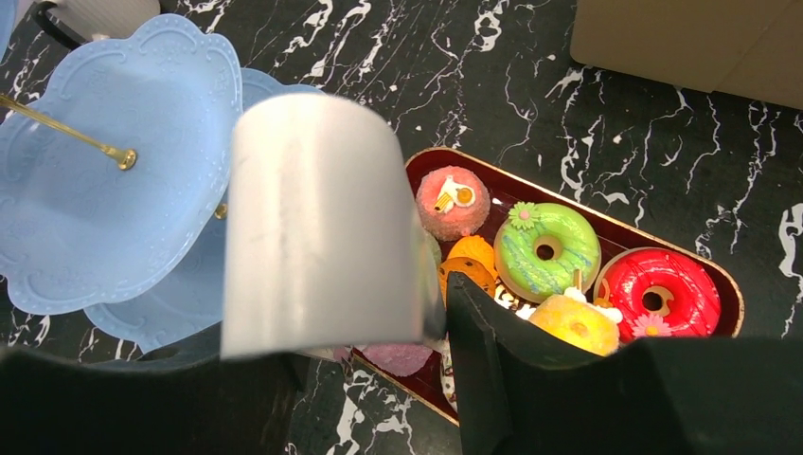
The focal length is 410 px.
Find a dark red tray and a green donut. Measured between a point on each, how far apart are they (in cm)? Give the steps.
Dark red tray: pixel (511, 190), depth ≈ 30.5 cm
Green donut: pixel (544, 227), depth ≈ 27.2 cm
Gap in the image plane ≈ 3.1 cm
Depth gap = 30.5 - 27.2 = 3.3 cm
Distance = √(gap in the image plane² + depth gap²) = √(3.1² + 3.3²) = 4.5 cm
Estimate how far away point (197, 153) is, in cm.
24.2
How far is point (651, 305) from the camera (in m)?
0.25
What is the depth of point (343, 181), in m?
0.09
